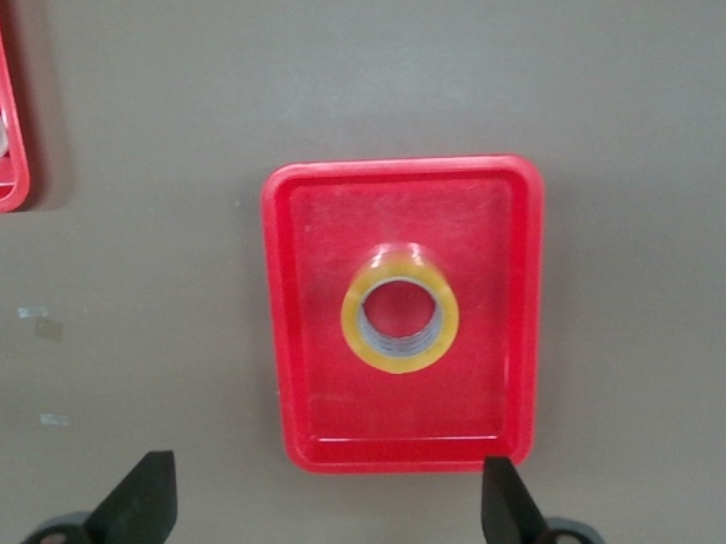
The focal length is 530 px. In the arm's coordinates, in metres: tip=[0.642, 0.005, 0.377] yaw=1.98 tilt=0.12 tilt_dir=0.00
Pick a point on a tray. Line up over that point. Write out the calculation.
Tray: at (310, 220)
Going straight down, the gripper lands at: (372, 251)
Gap right in the picture ≈ -0.061 m
Gap up in the picture ≈ 0.032 m
Picture right, in the arm's axes = (cos(yaw), sin(yaw)) = (cos(1.98), sin(1.98)) = (-0.398, 0.917)
Picture up, in the arm's axes = (-sin(yaw), cos(yaw)) = (-0.917, -0.398)
Move = gap right × picture right + gap up × picture up = -0.061 × (-0.398, 0.917) + 0.032 × (-0.917, -0.398) = (-0.005, -0.069) m
Goal = tip + move = (0.642, 0.005) + (-0.005, -0.069) = (0.637, -0.064) m
Distance to move = √((-0.005)² + (-0.069)²) = 0.069 m
Already lined up (within 0.02 m)? 0.069 ≥ 0.02, so no
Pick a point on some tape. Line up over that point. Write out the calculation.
Tape: at (400, 308)
Going straight down, the gripper lands at: (372, 251)
Gap right in the picture ≈ 0.030 m
Gap up in the picture ≈ -0.061 m
Picture right, in the arm's axes = (cos(yaw), sin(yaw)) = (cos(1.98), sin(1.98)) = (-0.398, 0.917)
Picture up, in the arm's axes = (-sin(yaw), cos(yaw)) = (-0.917, -0.398)
Move = gap right × picture right + gap up × picture up = 0.030 × (-0.398, 0.917) + (-0.061) × (-0.917, -0.398) = (0.044, 0.052) m
Goal = tip + move = (0.642, 0.005) + (0.044, 0.052) = (0.686, 0.057) m
Distance to move = √(0.044² + 0.052²) = 0.068 m
Already lined up (within 0.02 m)? 0.068 ≥ 0.02, so no
